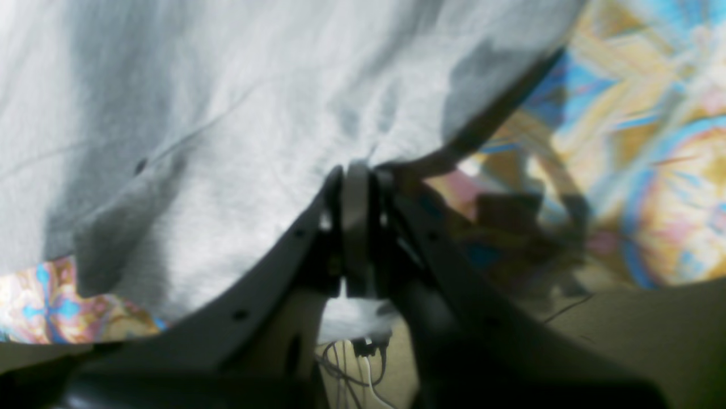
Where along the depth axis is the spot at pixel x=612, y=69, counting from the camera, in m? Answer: 0.130
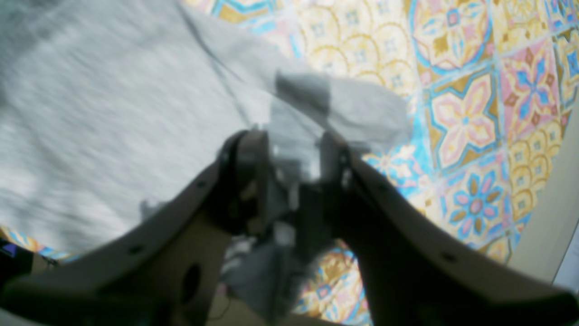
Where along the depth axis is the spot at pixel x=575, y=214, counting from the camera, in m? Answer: 0.310
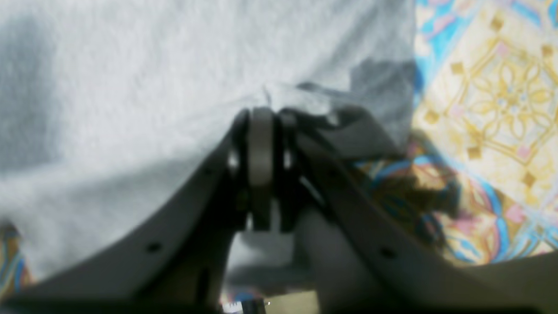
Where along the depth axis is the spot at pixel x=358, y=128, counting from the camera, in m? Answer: 0.172
